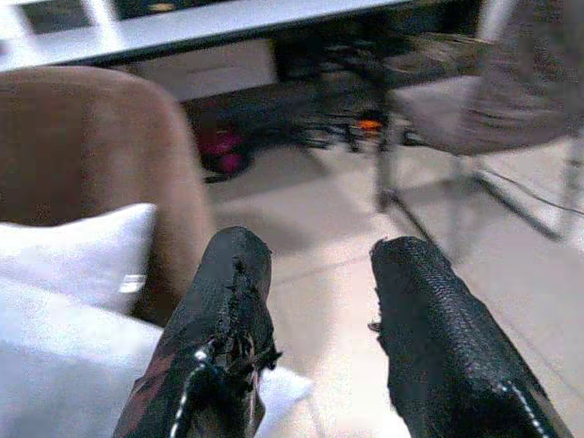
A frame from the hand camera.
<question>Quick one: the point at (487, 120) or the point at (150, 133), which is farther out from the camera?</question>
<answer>point at (487, 120)</answer>
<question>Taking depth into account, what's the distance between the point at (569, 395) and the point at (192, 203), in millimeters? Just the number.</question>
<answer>867</answer>
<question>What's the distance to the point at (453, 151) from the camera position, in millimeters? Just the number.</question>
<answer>955</answer>
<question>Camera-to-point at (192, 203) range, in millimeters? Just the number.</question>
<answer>597</answer>
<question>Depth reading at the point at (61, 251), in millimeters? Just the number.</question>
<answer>467</answer>
